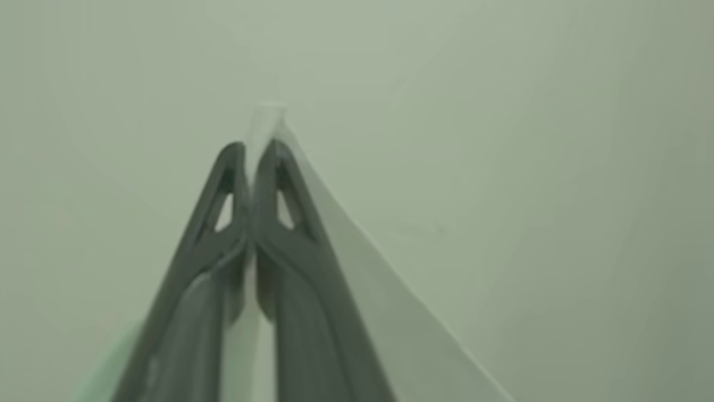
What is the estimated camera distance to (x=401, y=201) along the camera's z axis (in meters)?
0.602

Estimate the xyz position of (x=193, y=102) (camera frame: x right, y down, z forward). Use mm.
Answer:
(-134, -81, 441)

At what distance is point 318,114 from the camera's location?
1.703 feet

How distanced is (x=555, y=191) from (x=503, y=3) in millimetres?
238

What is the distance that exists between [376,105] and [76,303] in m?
0.331

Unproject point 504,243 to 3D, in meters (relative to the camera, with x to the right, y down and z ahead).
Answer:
(0.165, 0.047, 0.692)

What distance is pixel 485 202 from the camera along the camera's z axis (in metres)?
0.668

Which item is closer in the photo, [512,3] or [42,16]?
[42,16]

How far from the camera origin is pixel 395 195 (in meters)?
0.596

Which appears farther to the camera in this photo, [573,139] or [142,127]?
[573,139]

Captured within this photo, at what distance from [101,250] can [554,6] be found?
58.8cm

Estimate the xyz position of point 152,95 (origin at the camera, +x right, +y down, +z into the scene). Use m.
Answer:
(-0.162, -0.084, 0.419)

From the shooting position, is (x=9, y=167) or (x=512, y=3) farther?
(x=512, y=3)

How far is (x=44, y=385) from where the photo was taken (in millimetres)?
399

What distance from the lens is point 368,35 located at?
53.8 centimetres

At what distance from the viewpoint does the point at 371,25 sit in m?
0.538

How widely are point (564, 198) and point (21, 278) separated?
62.2cm

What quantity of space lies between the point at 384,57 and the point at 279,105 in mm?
130

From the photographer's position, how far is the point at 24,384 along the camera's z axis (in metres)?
0.390

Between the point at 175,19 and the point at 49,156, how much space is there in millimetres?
149

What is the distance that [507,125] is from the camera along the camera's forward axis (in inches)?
26.34
